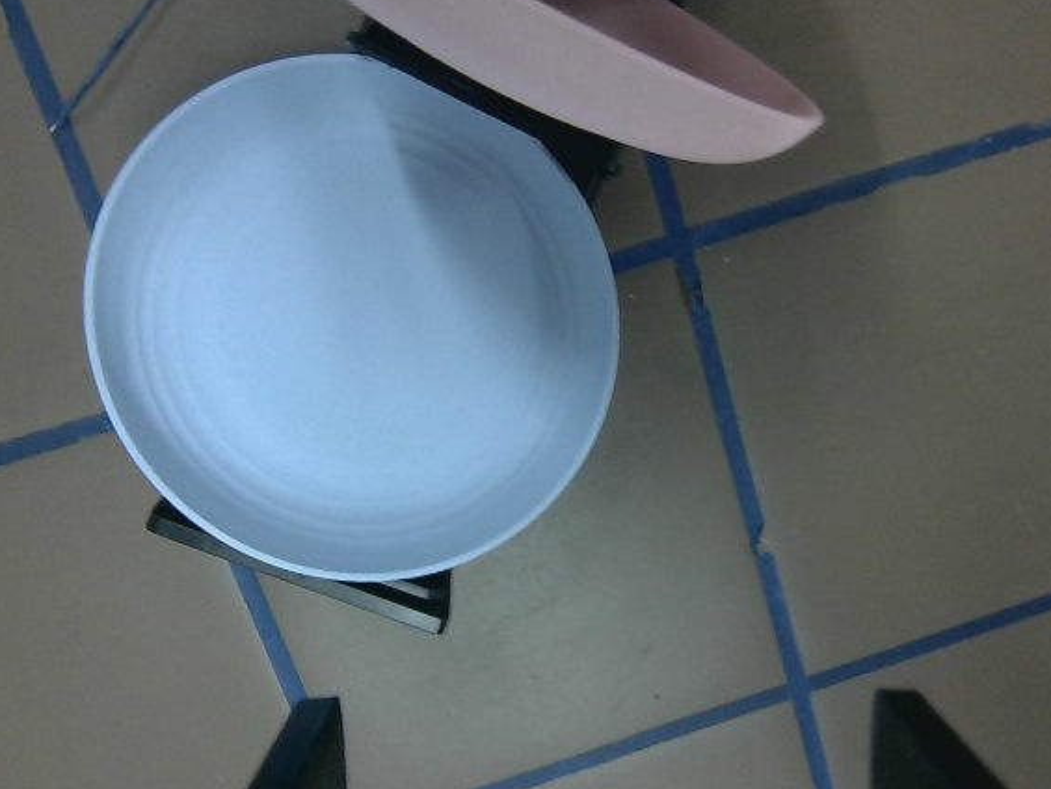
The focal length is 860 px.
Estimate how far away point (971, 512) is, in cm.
39.3
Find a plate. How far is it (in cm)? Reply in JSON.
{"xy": [352, 311], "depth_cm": 34.6}
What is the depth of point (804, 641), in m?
0.396
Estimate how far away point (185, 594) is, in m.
0.378
